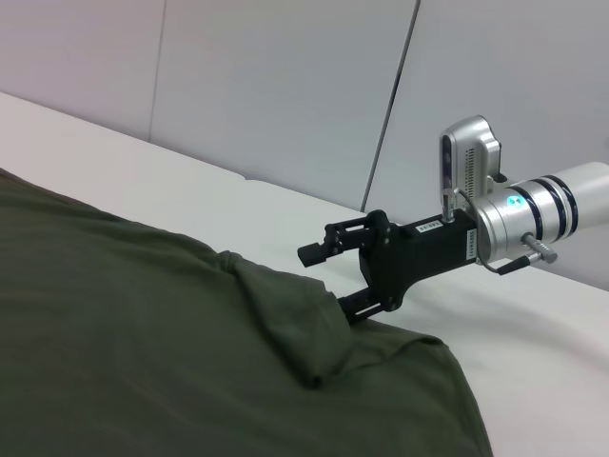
> In this photo, does pixel (243, 193) lie less than 57 cm from the point the shot was taken from?
no
> Next, the distance between pixel (553, 208) and pixel (115, 367). (Unit: centimetres)
35.3 cm
> Please estimate how far pixel (106, 208) lies from pixel (326, 433). (Unit: centimetres)
38.6 cm
> Which one's nearer, pixel (115, 367) or pixel (117, 205)?
pixel (115, 367)
